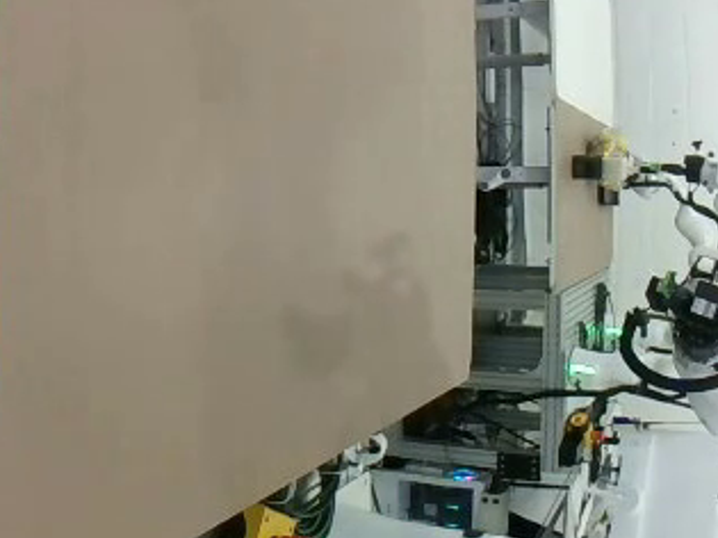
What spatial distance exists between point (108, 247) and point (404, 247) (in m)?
0.49

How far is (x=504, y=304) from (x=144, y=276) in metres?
2.34

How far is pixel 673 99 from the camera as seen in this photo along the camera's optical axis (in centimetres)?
404.3

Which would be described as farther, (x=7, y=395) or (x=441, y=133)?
(x=441, y=133)

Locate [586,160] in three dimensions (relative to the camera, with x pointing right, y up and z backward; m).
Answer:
(0.803, 0.396, -2.841)

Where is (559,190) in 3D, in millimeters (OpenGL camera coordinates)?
(626, 255, -2532)

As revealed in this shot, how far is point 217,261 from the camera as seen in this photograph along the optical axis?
609 millimetres

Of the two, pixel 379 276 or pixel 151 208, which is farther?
pixel 379 276

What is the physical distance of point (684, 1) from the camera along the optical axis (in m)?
3.99

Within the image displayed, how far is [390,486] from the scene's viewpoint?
3.16 meters

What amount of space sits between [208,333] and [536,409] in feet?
7.68

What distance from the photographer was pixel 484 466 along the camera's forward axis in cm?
285.4

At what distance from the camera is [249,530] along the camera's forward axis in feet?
2.72

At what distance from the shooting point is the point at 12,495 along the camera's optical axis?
0.42 m

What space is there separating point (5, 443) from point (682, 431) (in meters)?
2.71

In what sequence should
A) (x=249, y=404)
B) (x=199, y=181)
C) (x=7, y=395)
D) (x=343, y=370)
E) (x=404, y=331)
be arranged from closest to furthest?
(x=7, y=395) < (x=199, y=181) < (x=249, y=404) < (x=343, y=370) < (x=404, y=331)

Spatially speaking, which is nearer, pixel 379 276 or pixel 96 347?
pixel 96 347

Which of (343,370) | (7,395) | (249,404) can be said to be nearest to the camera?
(7,395)

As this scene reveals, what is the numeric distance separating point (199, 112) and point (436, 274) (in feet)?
1.69

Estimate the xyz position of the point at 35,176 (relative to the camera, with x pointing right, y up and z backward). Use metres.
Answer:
(-0.182, 0.056, -0.441)

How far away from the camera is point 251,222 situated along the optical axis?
65.0cm

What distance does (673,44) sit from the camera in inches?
158.60

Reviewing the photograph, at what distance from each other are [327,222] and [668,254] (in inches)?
136.74
